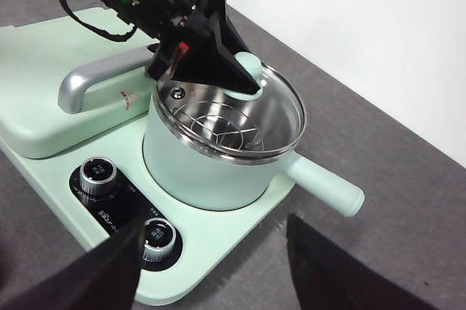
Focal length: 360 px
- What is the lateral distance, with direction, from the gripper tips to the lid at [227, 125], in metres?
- Right: 0.014 metres
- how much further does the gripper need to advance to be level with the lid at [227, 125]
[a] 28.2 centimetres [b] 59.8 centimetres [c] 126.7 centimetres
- a
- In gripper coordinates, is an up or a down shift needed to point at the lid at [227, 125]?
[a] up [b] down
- b
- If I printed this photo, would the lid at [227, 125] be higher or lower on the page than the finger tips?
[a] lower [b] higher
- b
